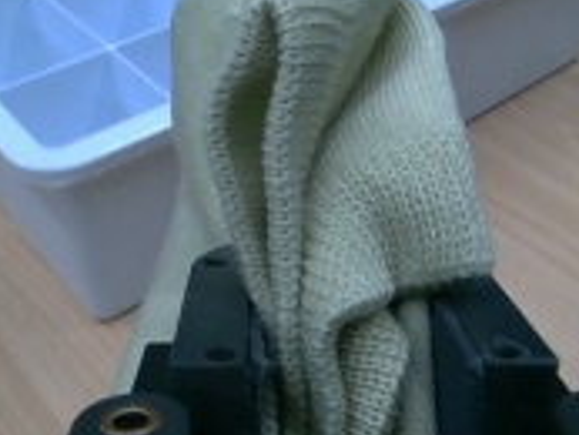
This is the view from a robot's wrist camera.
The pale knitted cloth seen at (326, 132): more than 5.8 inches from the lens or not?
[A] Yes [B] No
[B] No
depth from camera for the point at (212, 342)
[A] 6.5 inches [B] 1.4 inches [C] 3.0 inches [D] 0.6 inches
[C] 3.0 inches
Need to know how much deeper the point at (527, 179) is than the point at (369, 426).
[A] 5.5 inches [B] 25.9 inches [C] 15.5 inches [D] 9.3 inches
[D] 9.3 inches
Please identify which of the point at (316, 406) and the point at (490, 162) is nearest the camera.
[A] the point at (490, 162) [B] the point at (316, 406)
[B] the point at (316, 406)
